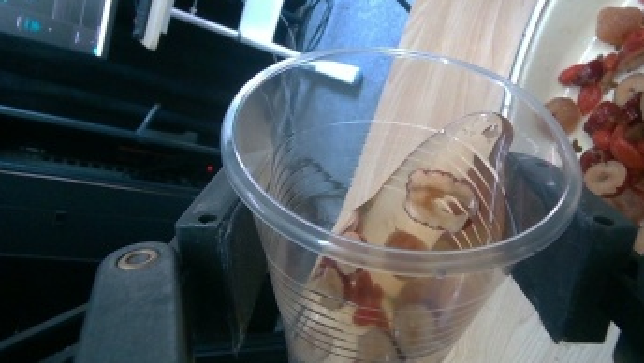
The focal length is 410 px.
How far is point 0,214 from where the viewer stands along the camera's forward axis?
1079 mm

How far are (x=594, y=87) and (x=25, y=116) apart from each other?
4.591ft

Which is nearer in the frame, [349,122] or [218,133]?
[349,122]

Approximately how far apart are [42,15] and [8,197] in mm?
649

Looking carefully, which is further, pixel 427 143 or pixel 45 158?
pixel 45 158

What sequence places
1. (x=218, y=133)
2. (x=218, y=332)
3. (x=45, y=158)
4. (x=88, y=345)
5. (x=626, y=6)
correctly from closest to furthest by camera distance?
1. (x=88, y=345)
2. (x=218, y=332)
3. (x=626, y=6)
4. (x=45, y=158)
5. (x=218, y=133)

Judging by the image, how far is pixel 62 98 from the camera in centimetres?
171.0

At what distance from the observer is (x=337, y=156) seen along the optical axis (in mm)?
135

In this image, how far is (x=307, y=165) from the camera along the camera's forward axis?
0.424ft

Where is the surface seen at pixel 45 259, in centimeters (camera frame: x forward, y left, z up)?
(116.2, 75.2, -21.2)

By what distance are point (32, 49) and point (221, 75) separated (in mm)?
732

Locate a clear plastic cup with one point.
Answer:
(401, 225)

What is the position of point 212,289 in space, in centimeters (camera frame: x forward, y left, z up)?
(7.7, 2.0, -2.0)

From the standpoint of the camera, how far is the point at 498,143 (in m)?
0.102

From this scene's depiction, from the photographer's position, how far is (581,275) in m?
0.072

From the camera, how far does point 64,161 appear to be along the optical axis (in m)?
1.609

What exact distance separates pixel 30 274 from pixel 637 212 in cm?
138.7

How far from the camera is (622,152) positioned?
13.6 cm
